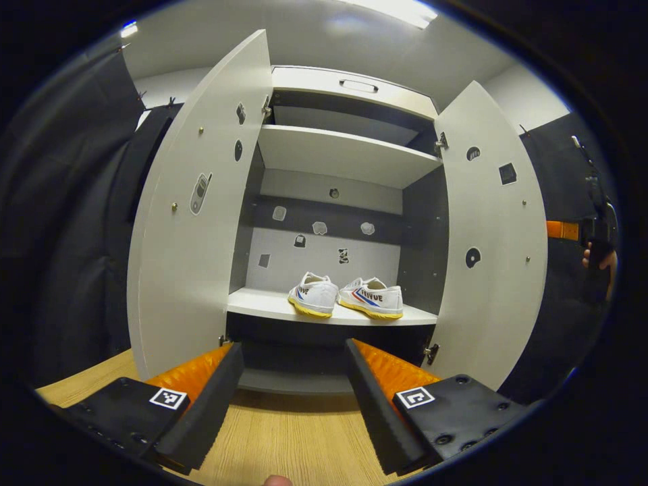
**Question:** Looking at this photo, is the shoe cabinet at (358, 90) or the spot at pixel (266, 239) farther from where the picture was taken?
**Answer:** spot at pixel (266, 239)

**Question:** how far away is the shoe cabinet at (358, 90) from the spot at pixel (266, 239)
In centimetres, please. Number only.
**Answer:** 58.5

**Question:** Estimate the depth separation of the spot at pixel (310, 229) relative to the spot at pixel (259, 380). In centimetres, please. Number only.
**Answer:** 26.8

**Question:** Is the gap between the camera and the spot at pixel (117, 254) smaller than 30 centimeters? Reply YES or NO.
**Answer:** NO

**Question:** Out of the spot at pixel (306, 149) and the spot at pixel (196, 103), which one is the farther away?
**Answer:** spot at pixel (306, 149)

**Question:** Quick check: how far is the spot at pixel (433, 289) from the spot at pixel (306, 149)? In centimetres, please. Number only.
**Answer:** 52.6

